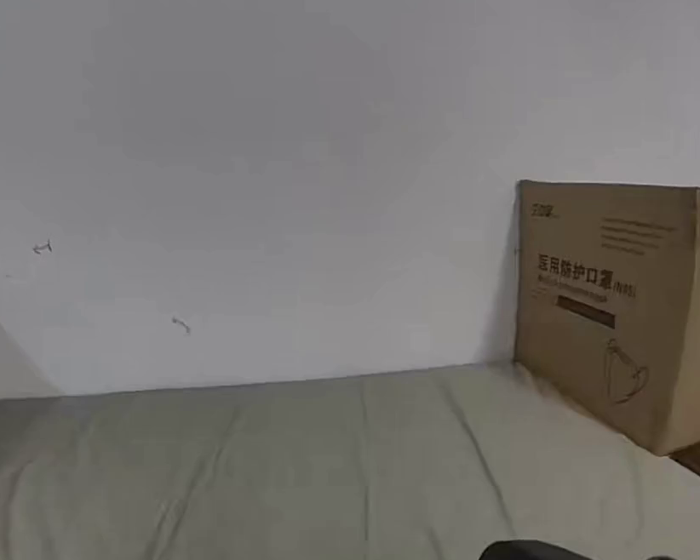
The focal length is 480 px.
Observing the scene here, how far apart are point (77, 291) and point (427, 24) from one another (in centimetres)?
113.0

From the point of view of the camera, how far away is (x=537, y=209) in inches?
49.36

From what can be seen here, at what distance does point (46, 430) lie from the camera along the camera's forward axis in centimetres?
86.7

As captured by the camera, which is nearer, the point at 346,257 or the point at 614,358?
the point at 614,358

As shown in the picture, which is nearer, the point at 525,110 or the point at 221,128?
the point at 221,128

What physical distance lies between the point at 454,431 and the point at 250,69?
0.923 metres

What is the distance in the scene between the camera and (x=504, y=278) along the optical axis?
135.2 cm

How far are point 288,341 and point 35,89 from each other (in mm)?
901

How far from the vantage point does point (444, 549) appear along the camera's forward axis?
0.588 metres

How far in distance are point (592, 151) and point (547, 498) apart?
1.057m

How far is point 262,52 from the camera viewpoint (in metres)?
1.085

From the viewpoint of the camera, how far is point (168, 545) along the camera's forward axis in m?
0.558

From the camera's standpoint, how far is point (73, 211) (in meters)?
1.018

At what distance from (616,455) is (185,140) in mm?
1137

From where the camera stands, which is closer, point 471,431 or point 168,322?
point 471,431

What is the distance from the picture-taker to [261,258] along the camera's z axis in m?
1.163

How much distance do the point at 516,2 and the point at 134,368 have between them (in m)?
1.448

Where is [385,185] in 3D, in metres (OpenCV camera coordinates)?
(0.094, -0.237, 1.218)

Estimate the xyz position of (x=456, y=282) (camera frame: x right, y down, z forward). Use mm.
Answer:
(289, 5, 1312)

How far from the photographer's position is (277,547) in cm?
58.2

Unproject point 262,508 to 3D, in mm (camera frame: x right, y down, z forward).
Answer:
(-119, 345, 670)
